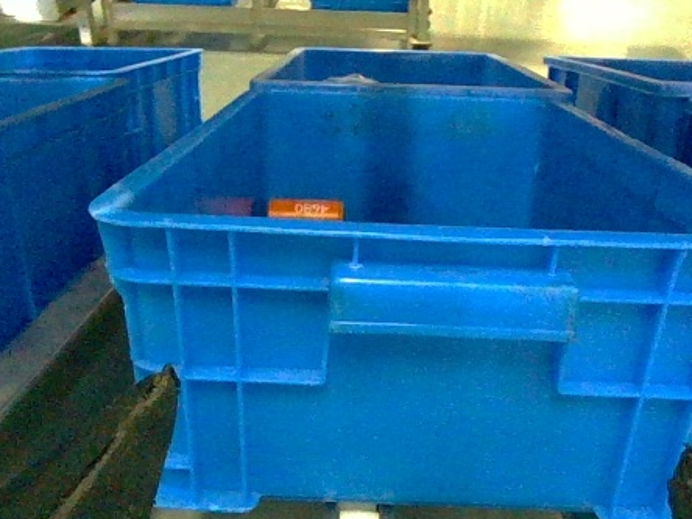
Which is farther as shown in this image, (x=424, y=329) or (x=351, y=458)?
(x=351, y=458)

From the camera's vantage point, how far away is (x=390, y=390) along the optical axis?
11.49 inches

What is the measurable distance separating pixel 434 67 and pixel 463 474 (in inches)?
34.12

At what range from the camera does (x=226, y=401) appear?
298 millimetres

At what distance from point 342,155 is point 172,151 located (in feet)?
1.002

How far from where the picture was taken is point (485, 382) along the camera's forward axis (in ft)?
0.946

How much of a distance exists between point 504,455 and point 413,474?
46mm

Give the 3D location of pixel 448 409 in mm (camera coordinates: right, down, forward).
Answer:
(48, 71, 295)

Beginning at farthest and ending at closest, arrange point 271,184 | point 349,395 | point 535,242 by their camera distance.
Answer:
point 271,184
point 349,395
point 535,242

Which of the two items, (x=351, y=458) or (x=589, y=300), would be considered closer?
(x=589, y=300)

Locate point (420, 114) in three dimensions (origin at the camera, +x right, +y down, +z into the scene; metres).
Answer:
(0.076, -0.150, 0.644)

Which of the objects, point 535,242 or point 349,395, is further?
point 349,395

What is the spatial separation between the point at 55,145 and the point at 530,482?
446 mm

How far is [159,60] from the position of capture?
2.866 ft

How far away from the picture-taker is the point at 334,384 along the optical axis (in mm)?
292

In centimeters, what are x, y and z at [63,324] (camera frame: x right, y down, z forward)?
(-20.6, 4.8, 45.9)

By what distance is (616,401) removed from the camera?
0.292 meters

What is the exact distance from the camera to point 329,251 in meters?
0.262

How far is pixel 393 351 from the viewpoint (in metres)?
0.282

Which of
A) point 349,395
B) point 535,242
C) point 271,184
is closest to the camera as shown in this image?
point 535,242

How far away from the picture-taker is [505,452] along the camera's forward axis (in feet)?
1.005

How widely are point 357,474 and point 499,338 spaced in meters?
0.103

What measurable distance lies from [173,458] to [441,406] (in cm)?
13.6
